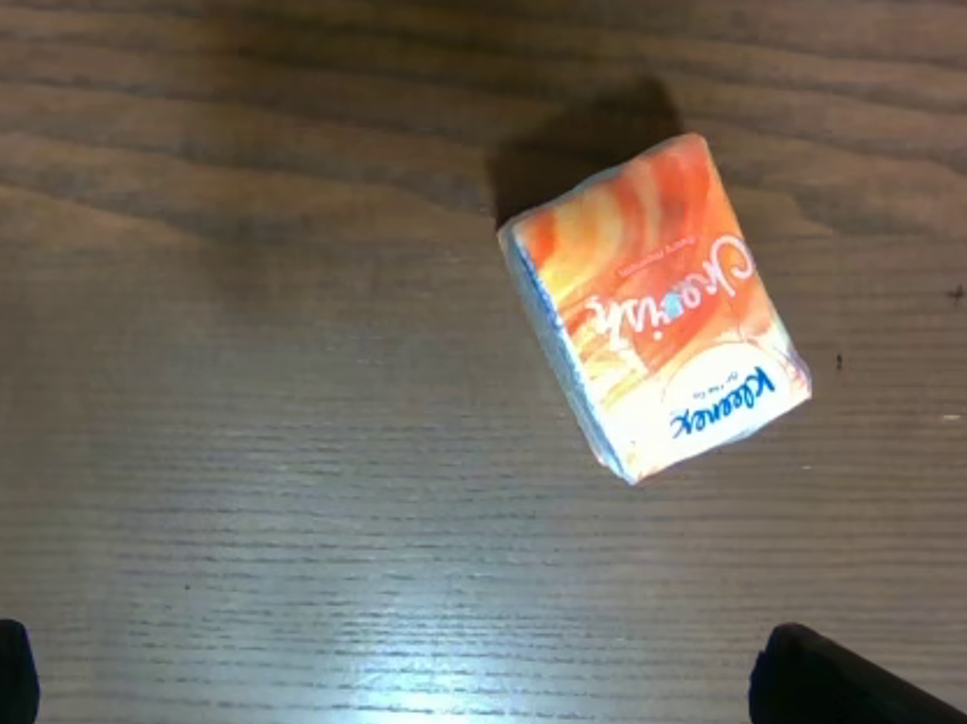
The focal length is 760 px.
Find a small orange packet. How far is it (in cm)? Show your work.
Location: (669, 346)
Opposite edges: (594, 176), (714, 446)
Size in the image = √((714 − 594)² + (446 − 176)²) = 295 px
True size ≈ 7.2 cm
Distance from the camera = focal length × true size ÷ size in the image = 760 × 7.2 ÷ 295 = 18.5 cm
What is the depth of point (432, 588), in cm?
22.1
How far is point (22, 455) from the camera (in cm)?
21.3
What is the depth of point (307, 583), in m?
0.220
